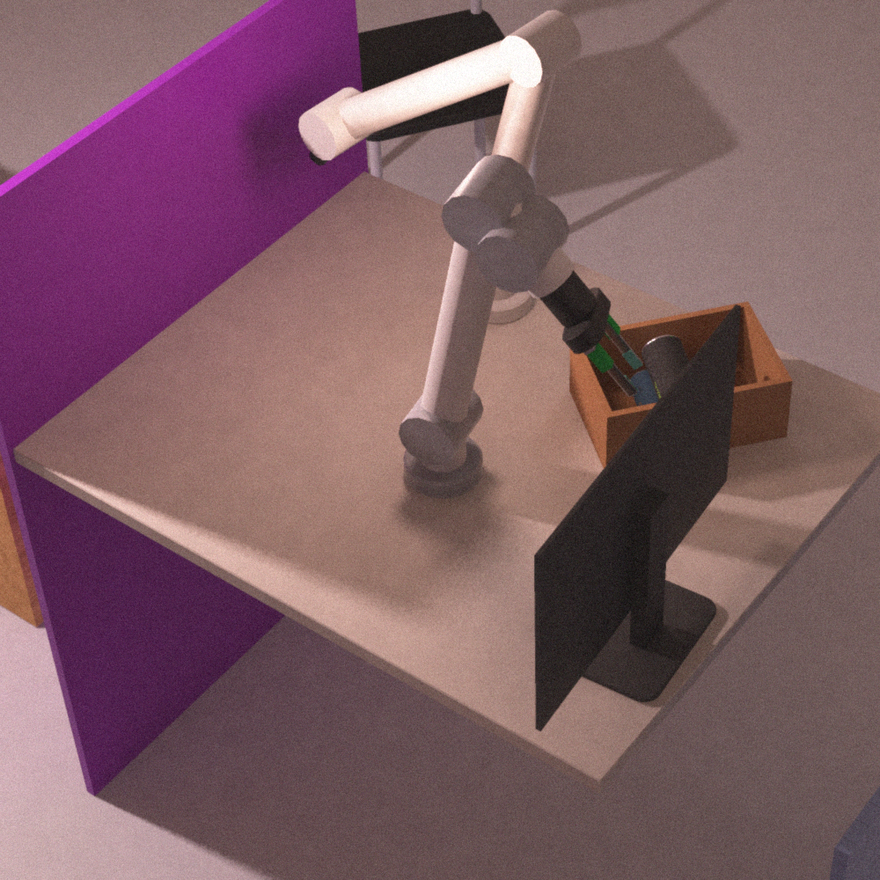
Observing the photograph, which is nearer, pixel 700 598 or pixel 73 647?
pixel 700 598

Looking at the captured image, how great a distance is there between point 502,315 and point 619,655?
76.1 centimetres

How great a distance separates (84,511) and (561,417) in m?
0.85

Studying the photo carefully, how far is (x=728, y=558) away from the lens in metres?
3.12

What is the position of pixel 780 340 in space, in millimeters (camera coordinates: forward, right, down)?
(4851, 794, -233)

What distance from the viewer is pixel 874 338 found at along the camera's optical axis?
15.889ft

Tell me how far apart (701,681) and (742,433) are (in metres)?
0.98

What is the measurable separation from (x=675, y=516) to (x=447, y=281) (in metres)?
0.47

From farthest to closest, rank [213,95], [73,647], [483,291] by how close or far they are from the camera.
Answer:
[73,647]
[213,95]
[483,291]

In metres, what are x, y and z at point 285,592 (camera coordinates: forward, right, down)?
(3.099, -0.230, 0.228)

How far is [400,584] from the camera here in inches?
122.12

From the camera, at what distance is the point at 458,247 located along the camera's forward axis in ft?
9.49

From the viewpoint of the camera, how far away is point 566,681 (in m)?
2.81

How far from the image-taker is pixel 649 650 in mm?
2977

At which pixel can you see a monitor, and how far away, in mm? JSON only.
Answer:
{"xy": [631, 540], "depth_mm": 2838}

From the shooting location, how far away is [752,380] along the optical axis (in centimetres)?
338.0

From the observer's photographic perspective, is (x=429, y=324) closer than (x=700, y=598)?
No

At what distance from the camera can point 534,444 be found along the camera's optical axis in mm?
3309
